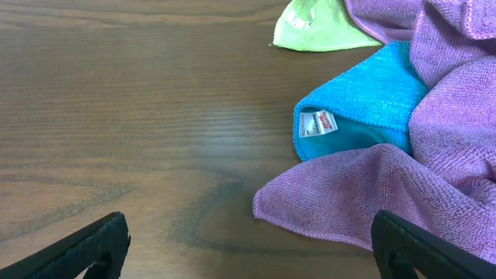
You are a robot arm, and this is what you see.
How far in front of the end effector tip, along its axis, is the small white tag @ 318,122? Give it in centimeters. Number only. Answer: 12.2
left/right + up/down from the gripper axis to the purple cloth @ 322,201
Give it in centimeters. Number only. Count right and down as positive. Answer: [4.9, 3.3]
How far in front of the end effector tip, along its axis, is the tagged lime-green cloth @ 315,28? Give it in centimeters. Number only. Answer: 20.1
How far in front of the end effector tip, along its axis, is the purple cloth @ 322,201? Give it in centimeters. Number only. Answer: 5.9
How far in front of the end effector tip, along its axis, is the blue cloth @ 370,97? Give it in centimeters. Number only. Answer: 12.3
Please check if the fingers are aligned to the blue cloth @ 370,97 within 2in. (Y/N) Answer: N
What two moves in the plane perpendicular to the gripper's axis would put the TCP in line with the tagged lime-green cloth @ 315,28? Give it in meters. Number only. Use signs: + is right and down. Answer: [0.068, -0.068]
